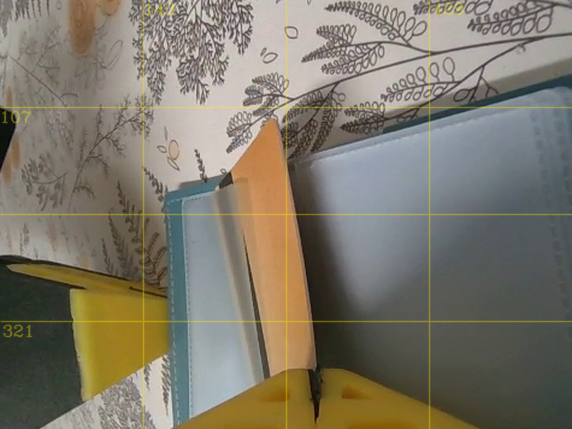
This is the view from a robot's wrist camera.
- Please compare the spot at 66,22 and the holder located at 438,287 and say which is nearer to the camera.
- The holder located at 438,287
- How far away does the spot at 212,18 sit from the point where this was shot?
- 5.9 inches
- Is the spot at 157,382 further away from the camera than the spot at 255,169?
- Yes
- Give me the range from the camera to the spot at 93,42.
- 9.0 inches
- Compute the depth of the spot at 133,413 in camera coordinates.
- 9.0 inches
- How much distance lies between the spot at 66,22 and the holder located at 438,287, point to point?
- 9.9 inches
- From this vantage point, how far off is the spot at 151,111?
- 7.4 inches
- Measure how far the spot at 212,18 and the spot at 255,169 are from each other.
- 2.3 inches
